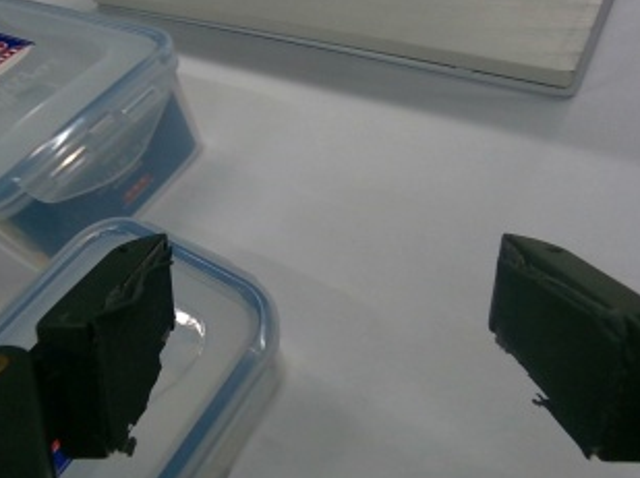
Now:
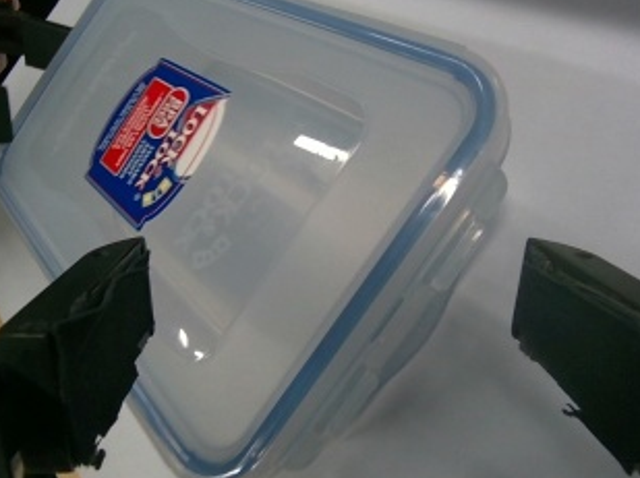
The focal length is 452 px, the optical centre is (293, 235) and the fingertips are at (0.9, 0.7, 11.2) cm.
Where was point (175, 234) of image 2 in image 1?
out of view
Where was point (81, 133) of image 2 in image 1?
out of view
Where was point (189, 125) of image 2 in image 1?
[3, 56]
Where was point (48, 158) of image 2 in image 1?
out of view
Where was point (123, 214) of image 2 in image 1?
out of view
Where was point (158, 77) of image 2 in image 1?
out of view
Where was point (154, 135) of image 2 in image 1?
out of view
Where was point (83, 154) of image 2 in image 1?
out of view
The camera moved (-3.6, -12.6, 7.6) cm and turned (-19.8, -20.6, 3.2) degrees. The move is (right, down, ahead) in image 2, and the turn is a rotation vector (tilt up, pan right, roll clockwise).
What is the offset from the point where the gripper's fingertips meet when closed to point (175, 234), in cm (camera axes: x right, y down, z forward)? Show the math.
In image 1: out of view, so can't triangulate
Estimated depth ≈ 13.9 cm
Right of the camera = (x - centre x) × depth / focal length = (175 - 293) × 13.9 / 452 = -3.6 cm
Down from the camera = (y - centre y) × depth / focal length = (234 - 235) × 13.9 / 452 = 0.0 cm
Offset = (right, down, depth) - fingertips = (-3.6, 0.0, 13.9) - (0.9, 0.7, 11.2) = (-4.5, -0.7, 2.7) cm
Between the fingers? no
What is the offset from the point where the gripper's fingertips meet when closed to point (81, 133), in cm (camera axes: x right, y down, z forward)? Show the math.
In image 1: out of view, so can't triangulate
Estimated depth ≈ 17.3 cm
Right of the camera = (x - centre x) × depth / focal length = (81 - 293) × 17.3 / 452 = -8.1 cm
Down from the camera = (y - centre y) × depth / focal length = (133 - 235) × 17.3 / 452 = -3.9 cm
Offset = (right, down, depth) - fingertips = (-8.1, -3.9, 17.3) - (0.9, 0.7, 11.2) = (-9.0, -4.6, 6.1) cm
Between the fingers? no
